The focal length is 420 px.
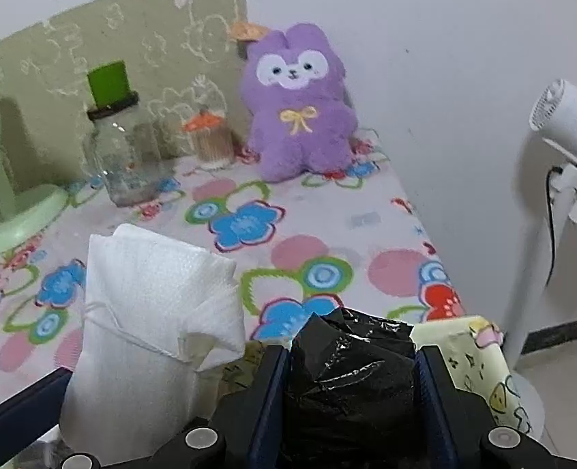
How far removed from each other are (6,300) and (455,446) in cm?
51.5

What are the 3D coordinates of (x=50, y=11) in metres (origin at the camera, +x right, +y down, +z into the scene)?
(-0.388, -0.346, 0.517)

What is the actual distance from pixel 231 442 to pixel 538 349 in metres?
1.237

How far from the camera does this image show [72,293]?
1.337 ft

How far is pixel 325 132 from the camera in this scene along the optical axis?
0.503m

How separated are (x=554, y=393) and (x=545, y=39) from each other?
2.947 ft

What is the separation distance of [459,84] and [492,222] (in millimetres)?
293

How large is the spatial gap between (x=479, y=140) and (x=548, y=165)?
0.551ft

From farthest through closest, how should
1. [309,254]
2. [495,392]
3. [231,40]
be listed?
[231,40], [309,254], [495,392]

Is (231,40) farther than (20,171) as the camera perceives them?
No

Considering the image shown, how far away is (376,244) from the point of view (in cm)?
39.1

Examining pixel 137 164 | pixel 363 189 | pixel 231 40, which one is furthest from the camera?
pixel 231 40

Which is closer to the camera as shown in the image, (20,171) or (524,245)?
(20,171)

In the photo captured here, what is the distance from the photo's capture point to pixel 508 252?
80.0cm

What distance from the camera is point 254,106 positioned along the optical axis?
1.730 feet

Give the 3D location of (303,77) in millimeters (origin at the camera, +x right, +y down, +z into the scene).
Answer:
(15, -197, 504)

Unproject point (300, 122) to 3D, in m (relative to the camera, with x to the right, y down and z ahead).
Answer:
(0.012, -0.136, 0.499)

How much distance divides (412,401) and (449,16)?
0.623m

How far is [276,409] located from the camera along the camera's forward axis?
0.095 meters

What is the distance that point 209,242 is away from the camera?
43.9cm

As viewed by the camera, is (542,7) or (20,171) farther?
(20,171)

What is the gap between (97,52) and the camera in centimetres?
56.4

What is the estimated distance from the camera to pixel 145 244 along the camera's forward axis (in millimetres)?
132
